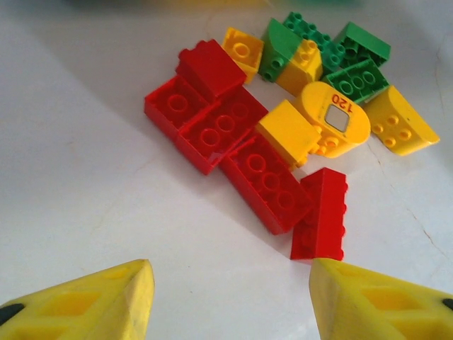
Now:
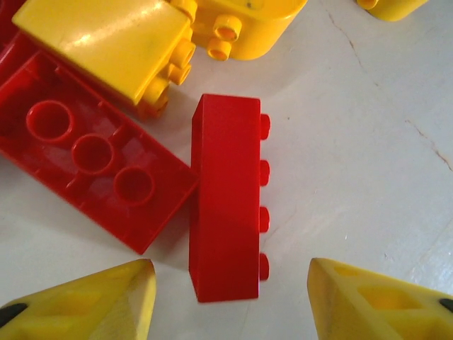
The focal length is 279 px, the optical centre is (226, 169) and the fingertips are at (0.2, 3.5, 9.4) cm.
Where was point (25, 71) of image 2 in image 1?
[252, 140]
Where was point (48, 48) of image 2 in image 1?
[266, 134]
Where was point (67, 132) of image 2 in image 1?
[262, 169]
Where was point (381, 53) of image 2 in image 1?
[394, 170]
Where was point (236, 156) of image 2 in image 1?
[335, 197]
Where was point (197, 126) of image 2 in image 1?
[307, 184]
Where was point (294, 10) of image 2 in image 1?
[362, 141]
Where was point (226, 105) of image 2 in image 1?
[332, 174]
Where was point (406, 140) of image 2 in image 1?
[407, 220]
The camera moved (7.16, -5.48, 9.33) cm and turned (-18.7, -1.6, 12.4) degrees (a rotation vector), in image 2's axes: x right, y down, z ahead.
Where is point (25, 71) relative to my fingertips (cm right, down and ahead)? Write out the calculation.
Same point in image 1: (252, 140)
Lens distortion: small
With the camera's turn undone = (252, 140) rotated by (18.7, 1.6, -12.4) degrees = (245, 35)
Shift in x = 245 - 25 = 220 px
Pixels from centre = 245 - 226 = 19 px
Depth = (focal length * move right - pixels from centre * move ahead) / shift = (279 * 7.16 - 19 * 9.33) / 220 = (1997.64 - 177.27) / 220 = 1820.37 / 220 = 8.3 cm
Right of the camera ~ -6.1 cm
Down from the camera ~ -3.0 cm
From the fingertips = (right, down, depth) - fingertips = (-6.1, -3.0, 8.3) - (0.2, 3.5, 9.4) = (-6.3, -6.5, -1.1) cm
Between the fingers? no
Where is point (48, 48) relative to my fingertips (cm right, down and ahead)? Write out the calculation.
Same point in image 1: (266, 134)
Lens distortion: small
With the camera's turn undone = (266, 134) rotated by (18.7, 1.6, -12.4) degrees = (259, 24)
Shift in x = 259 - 48 = 211 px
Pixels from centre = 259 - 226 = 33 px
Depth = (focal length * move right - pixels from centre * move ahead) / shift = (279 * 7.16 - 33 * 9.33) / 211 = (1997.64 - 307.89) / 211 = 1689.75 / 211 = 8.0 cm
Right of the camera = (x - centre x) * depth / focal length = (48 - 226) * 8.0 / 279 = -5.1 cm
Down from the camera = (y - centre y) * depth / focal length = (48 - 169) * 8.0 / 279 = -3.5 cm
From the fingertips = (right, down, depth) - fingertips = (-5.1, -3.5, 8.0) - (0.2, 3.5, 9.4) = (-5.3, -7.0, -1.4) cm
Between the fingers? no
